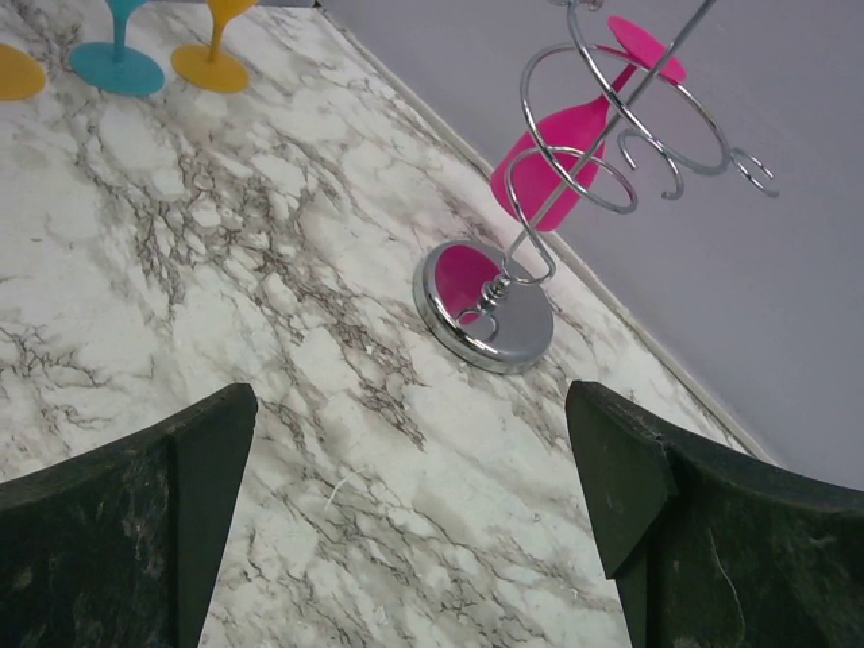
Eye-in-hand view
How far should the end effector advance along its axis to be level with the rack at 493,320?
Along the gripper's pointing direction, the rack at 493,320 lies ahead of the fingertips by 23.1 cm.
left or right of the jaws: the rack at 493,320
Horizontally, the rack at 493,320 is offset from the gripper to the right.
